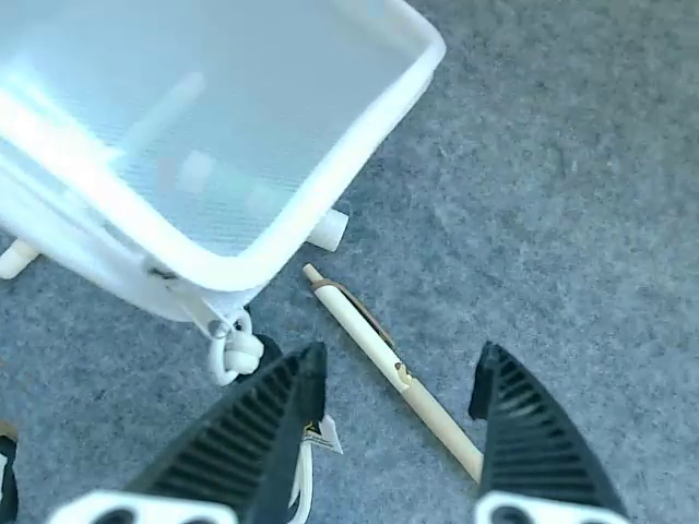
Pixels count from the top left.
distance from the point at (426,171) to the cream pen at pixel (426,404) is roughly 5 inches
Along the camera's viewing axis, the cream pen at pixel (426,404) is 9 inches out.
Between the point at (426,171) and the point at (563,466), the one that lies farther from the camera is the point at (426,171).
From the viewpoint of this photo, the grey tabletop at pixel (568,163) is 10 inches away.
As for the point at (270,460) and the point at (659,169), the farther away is the point at (659,169).
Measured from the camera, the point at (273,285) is 10 inches away.
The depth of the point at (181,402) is 9 inches.
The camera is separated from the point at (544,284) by 10 inches.
